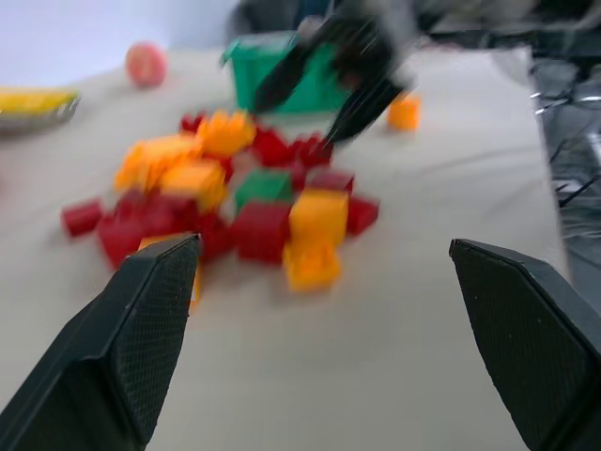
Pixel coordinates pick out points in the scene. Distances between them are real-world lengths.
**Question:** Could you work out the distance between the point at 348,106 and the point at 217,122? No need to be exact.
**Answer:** Somewhere around 5in.

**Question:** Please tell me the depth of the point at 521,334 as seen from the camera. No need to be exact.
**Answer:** Depth: 3in.

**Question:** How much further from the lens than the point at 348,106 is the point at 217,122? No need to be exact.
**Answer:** Close to 3in.

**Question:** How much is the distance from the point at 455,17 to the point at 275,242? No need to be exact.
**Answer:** Around 8in, point to point.

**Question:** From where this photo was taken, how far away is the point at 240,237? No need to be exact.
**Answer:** About 10in from the camera.

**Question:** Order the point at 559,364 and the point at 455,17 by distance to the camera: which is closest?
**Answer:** Pretty sure it's the point at 559,364.

